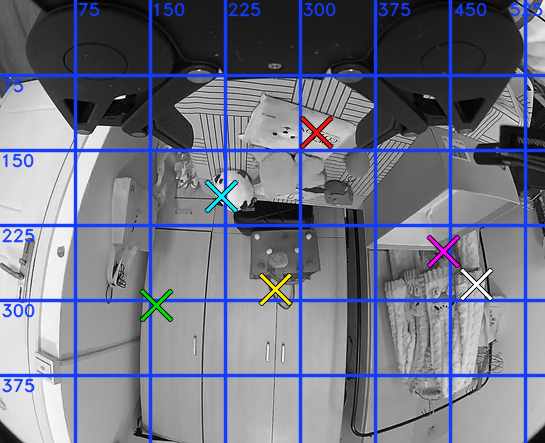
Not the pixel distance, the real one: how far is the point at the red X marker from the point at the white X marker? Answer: About 916 mm.
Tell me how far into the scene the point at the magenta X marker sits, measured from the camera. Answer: The point at the magenta X marker sits about 1306 mm away.
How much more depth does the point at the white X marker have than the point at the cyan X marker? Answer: 288 mm.
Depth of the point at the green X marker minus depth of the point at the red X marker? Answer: Depth difference is 768 mm.
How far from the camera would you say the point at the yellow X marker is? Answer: Somewhere near 1145 mm.
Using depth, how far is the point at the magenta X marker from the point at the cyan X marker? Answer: 1464 mm or so.
